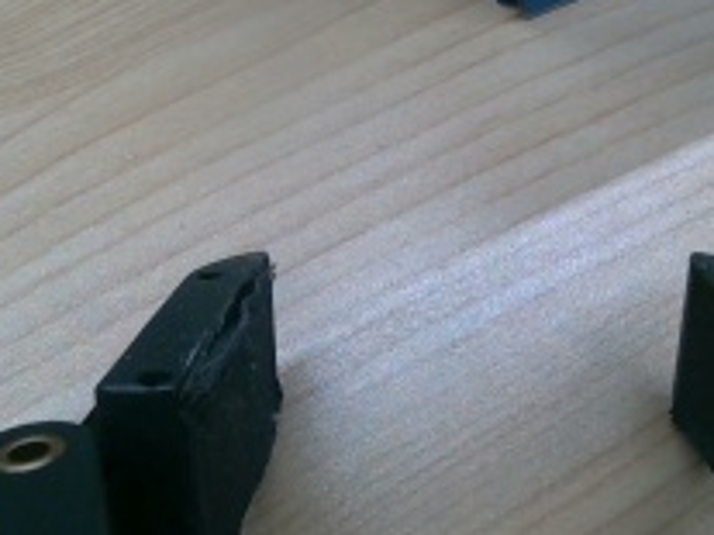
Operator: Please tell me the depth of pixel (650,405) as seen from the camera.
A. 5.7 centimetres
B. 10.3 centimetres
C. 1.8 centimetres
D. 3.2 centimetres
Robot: B
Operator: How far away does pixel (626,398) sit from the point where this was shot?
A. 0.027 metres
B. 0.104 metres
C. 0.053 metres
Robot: B
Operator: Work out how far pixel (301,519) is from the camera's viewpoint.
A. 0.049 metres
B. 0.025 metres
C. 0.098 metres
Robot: C
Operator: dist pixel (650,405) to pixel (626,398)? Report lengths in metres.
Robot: 0.003 metres
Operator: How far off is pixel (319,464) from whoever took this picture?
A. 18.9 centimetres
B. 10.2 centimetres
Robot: B
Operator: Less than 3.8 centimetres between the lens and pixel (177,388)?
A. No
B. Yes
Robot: A
